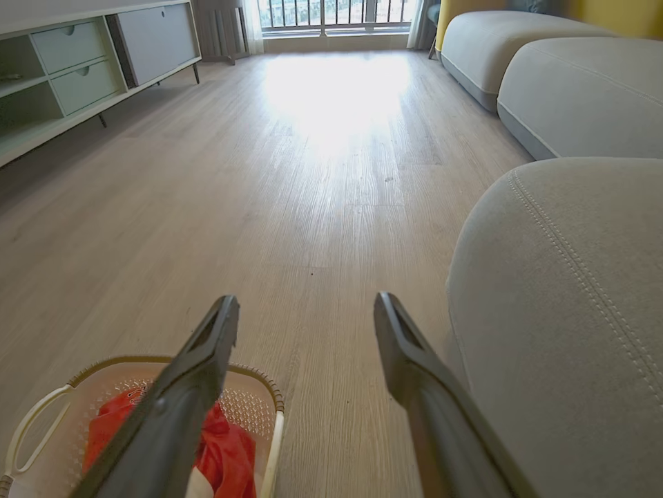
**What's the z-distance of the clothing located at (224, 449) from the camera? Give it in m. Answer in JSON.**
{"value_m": 0.430}

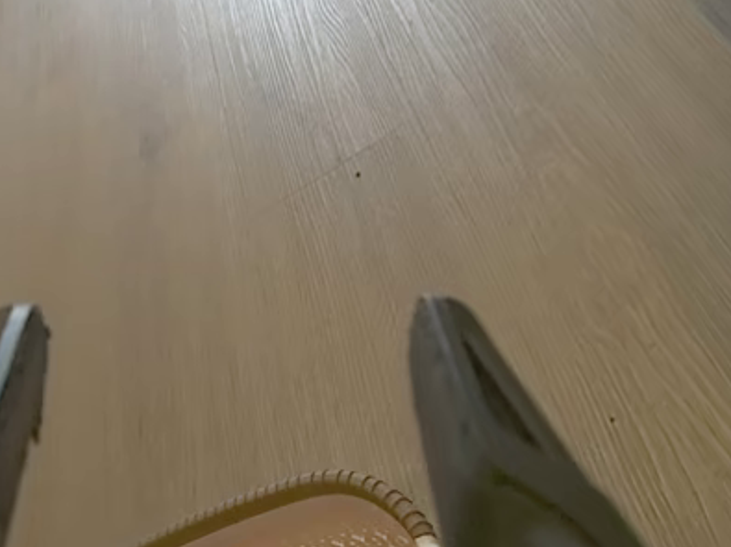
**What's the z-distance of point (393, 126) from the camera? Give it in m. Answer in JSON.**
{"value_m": 0.818}

